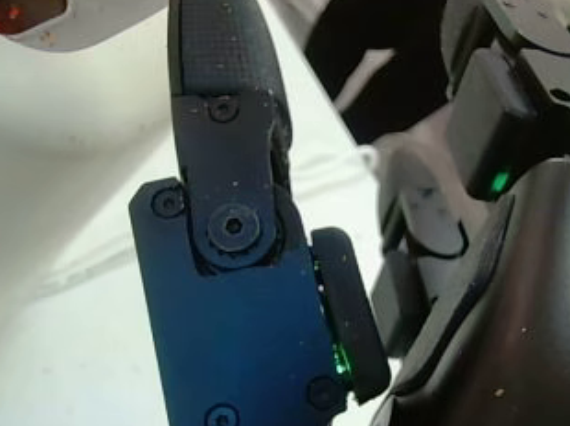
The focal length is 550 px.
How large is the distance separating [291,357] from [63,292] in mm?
223

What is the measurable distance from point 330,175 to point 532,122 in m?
0.414

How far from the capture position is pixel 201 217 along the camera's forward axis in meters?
0.079

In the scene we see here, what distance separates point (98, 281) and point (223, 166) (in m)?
0.223

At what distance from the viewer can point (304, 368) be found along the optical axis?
7.2cm

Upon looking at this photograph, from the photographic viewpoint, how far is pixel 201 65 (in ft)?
0.289

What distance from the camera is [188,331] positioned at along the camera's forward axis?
75mm

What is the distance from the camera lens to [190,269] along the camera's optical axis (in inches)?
3.05

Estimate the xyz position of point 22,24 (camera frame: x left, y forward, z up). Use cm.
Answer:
(5.6, 13.6, 4.0)

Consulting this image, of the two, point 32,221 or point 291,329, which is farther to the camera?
point 32,221

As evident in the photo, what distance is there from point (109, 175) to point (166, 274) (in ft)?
0.198

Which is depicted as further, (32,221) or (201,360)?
(32,221)

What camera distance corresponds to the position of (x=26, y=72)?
0.352 feet

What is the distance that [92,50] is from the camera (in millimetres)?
120

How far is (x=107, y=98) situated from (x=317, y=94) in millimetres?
460

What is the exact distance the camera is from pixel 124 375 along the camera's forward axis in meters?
0.266

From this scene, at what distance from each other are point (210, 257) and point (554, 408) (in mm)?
47

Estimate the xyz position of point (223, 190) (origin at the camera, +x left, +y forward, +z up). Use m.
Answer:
(0.008, 0.080, 0.003)

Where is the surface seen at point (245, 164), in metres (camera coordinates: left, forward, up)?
(0.005, 0.081, 0.007)

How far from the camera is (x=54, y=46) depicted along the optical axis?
11.6 centimetres
